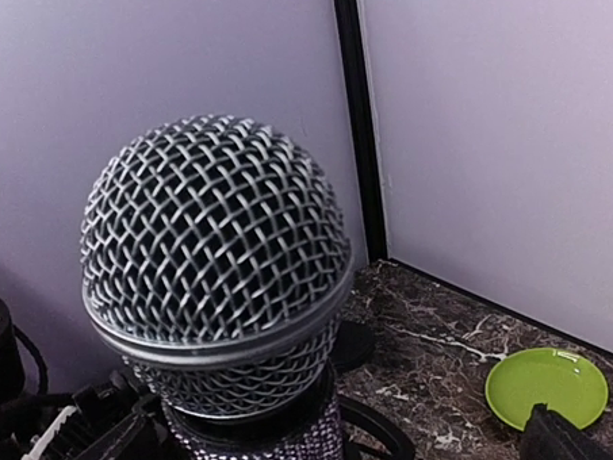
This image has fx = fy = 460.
range to the spot at pixel [458, 318] = 0.669 m
range to the spot at pixel [291, 114] = 0.775 m
range to the spot at pixel [54, 340] = 0.641 m
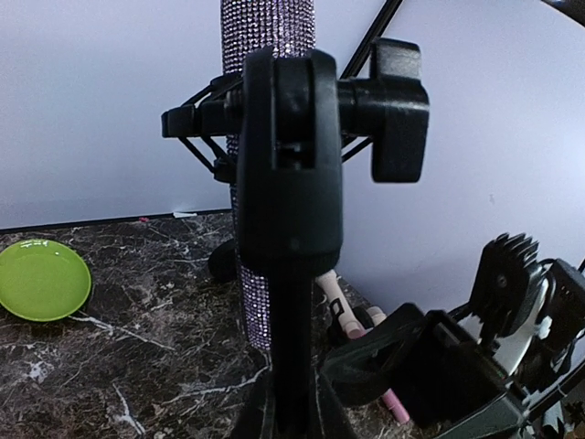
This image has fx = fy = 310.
range to the spot at pixel [511, 270] = 0.130 m
range to the spot at pixel [552, 155] = 0.541 m
range to the spot at pixel [148, 356] = 0.360 m
